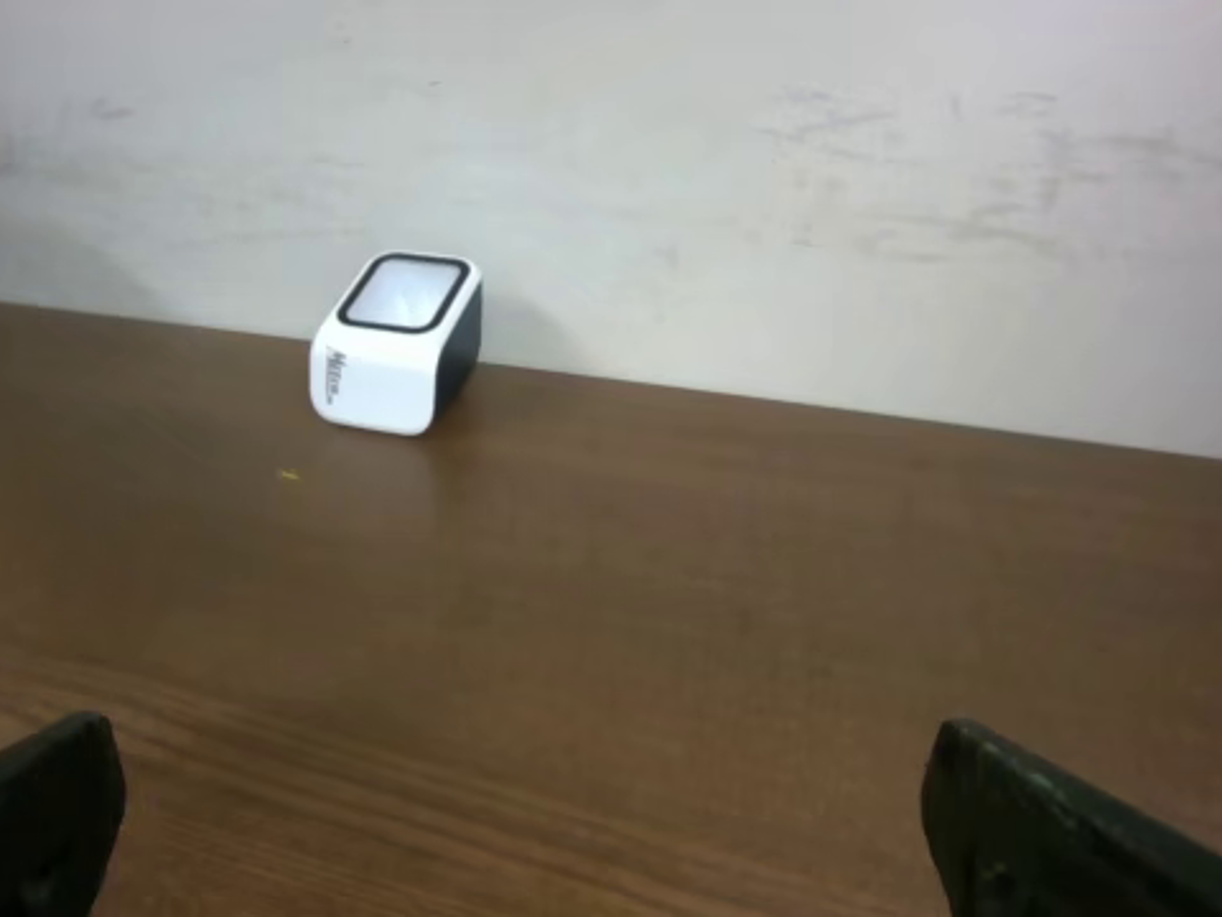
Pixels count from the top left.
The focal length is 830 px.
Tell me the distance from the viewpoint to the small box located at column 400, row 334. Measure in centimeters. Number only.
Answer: 53.5
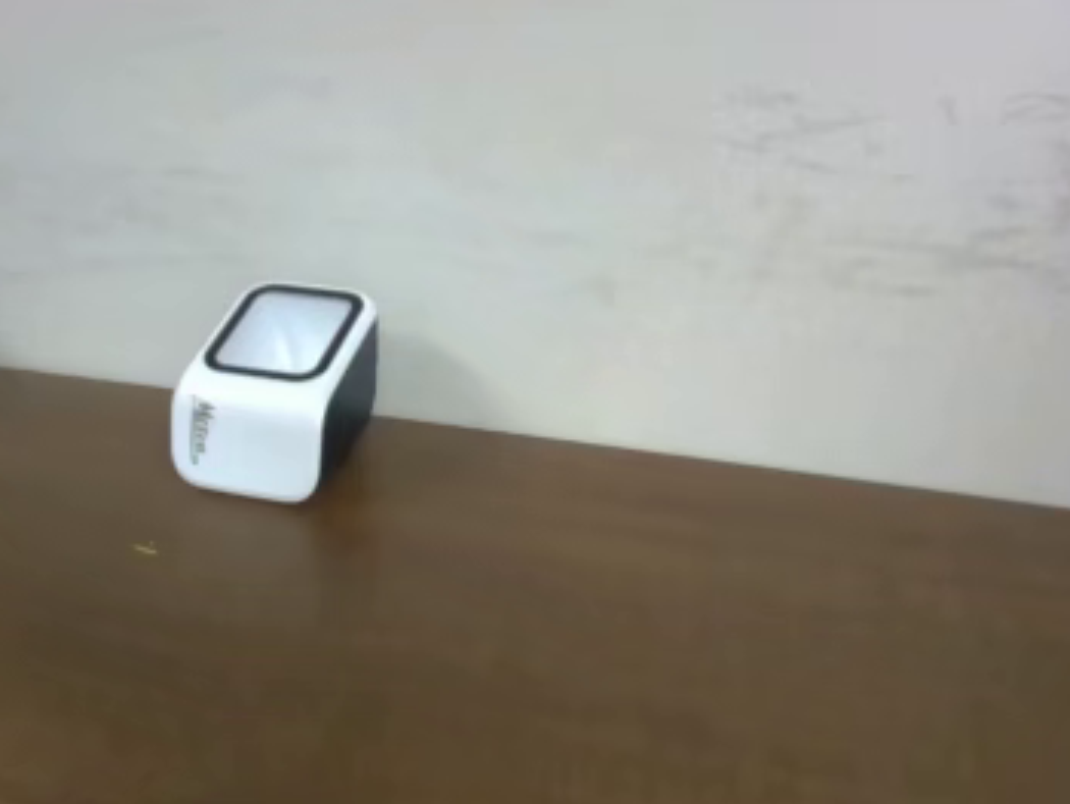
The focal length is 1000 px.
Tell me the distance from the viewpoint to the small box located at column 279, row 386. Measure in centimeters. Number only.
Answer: 53.4
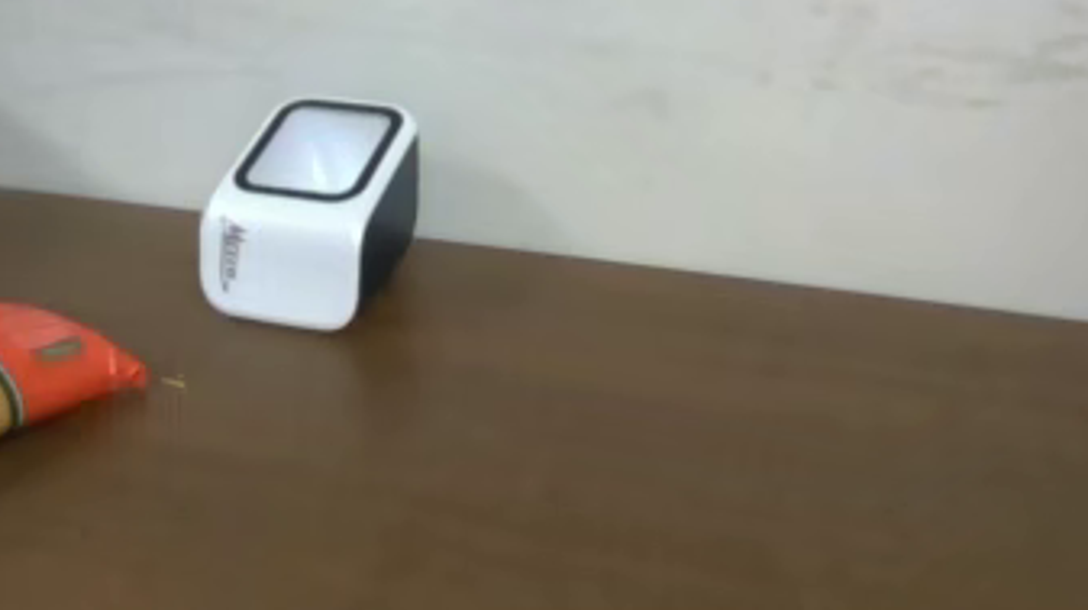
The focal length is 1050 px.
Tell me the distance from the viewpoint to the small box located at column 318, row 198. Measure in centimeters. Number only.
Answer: 53.6
